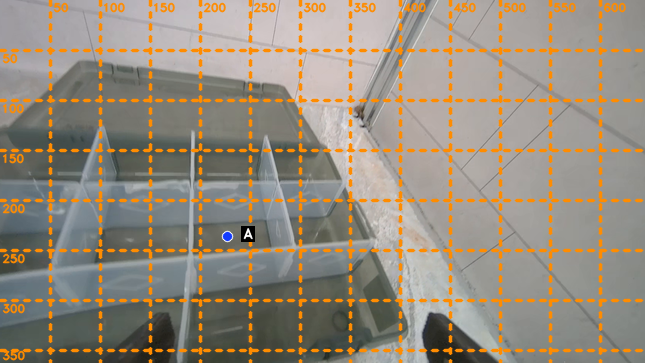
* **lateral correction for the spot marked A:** left
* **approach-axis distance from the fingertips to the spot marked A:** 5.7 inches
